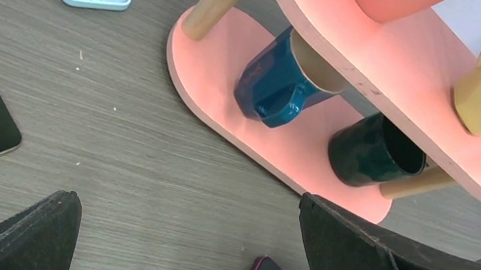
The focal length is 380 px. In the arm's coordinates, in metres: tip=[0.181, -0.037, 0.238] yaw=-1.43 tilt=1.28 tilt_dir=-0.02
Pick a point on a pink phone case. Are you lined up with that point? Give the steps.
Pink phone case: at (258, 261)
Where the gripper would land if lowered straight down: (62, 257)
Error right in the image ≈ 0.214 m
Error up in the image ≈ 0.007 m
Image right, in the arm's axes = (cos(yaw), sin(yaw)) = (cos(-1.43), sin(-1.43)) = (0.140, -0.990)
Image up, in the arm's axes = (-sin(yaw), cos(yaw)) = (0.990, 0.140)
Move = error right * image right + error up * image up = 0.214 * (0.140, -0.990) + 0.007 * (0.990, 0.140) = (0.037, -0.211) m
New position = tip + move = (0.181, -0.037) + (0.037, -0.211) = (0.218, -0.248) m
Length of the move = sqrt(0.037^2 + (-0.211)^2) = 0.214 m
Lined up (within 0.02 m)? 0.214 >= 0.02, so no
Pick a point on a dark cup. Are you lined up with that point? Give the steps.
Dark cup: at (370, 151)
Where the gripper would land if lowered straight down: (62, 257)
Error right in the image ≈ 0.319 m
Error up in the image ≈ 0.130 m
Image right, in the arm's axes = (cos(yaw), sin(yaw)) = (cos(-1.43), sin(-1.43)) = (0.140, -0.990)
Image up, in the arm's axes = (-sin(yaw), cos(yaw)) = (0.990, 0.140)
Move = error right * image right + error up * image up = 0.319 * (0.140, -0.990) + 0.130 * (0.990, 0.140) = (0.173, -0.298) m
New position = tip + move = (0.181, -0.037) + (0.173, -0.298) = (0.354, -0.335) m
Length of the move = sqrt(0.173^2 + (-0.298)^2) = 0.345 m
Lined up (within 0.02 m)? 0.345 >= 0.02, so no
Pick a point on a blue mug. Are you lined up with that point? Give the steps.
Blue mug: at (288, 78)
Where the gripper would land if lowered straight down: (62, 257)
Error right in the image ≈ 0.165 m
Error up in the image ≈ 0.165 m
Image right, in the arm's axes = (cos(yaw), sin(yaw)) = (cos(-1.43), sin(-1.43)) = (0.140, -0.990)
Image up, in the arm's axes = (-sin(yaw), cos(yaw)) = (0.990, 0.140)
Move = error right * image right + error up * image up = 0.165 * (0.140, -0.990) + 0.165 * (0.990, 0.140) = (0.186, -0.140) m
New position = tip + move = (0.181, -0.037) + (0.186, -0.140) = (0.367, -0.177) m
Length of the move = sqrt(0.186^2 + (-0.140)^2) = 0.233 m
Lined up (within 0.02 m)? 0.233 >= 0.02, so no
